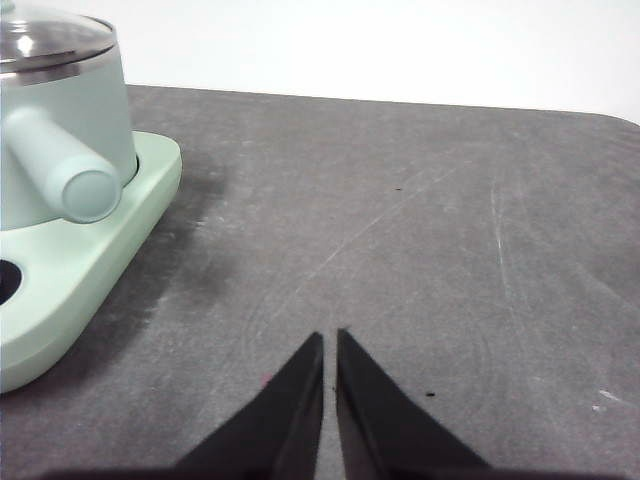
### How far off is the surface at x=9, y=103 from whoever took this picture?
approx. 23.1 centimeters

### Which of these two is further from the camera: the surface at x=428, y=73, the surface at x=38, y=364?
the surface at x=428, y=73

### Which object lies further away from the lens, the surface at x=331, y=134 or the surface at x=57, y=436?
the surface at x=331, y=134

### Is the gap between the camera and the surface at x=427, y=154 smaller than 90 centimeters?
yes

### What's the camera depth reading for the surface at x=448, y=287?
approx. 32.7 centimeters

